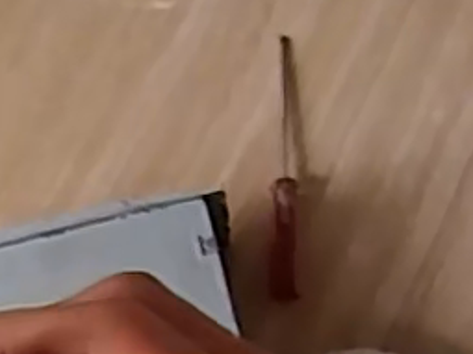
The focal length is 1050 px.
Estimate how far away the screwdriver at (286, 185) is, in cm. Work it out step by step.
Edge pixels: (289, 36), (282, 301)
Actual size across the view: about 17.5 cm
Apparent size = sqrt((289 - 282)^2 + (301 - 36)^2) = 265 px
Depth = focal length * actual size / apparent size = 1050 * 17.5 / 265 = 69.3 cm
